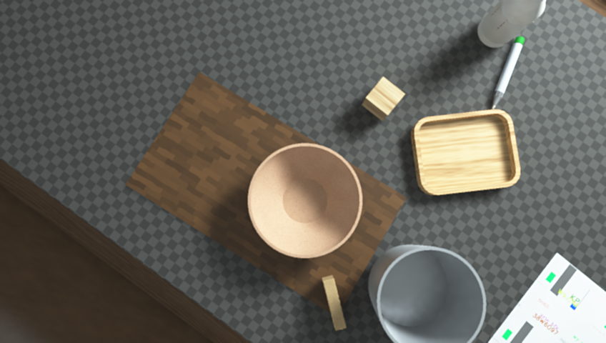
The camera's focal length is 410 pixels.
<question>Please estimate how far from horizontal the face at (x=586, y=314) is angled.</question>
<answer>0°</answer>
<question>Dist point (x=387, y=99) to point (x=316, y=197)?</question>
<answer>18.7cm</answer>
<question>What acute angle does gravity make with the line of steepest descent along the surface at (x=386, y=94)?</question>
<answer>90°</answer>
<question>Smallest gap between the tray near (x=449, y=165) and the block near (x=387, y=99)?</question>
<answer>4.4cm</answer>
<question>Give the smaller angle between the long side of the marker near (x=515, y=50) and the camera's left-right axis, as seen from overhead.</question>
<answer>67°</answer>
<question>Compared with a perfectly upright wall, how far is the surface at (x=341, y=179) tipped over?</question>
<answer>42°</answer>
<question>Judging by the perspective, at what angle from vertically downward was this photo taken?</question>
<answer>5°</answer>
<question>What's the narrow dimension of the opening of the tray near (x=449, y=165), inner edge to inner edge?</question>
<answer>10.9cm</answer>
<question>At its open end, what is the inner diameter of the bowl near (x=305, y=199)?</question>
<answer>15.8cm</answer>
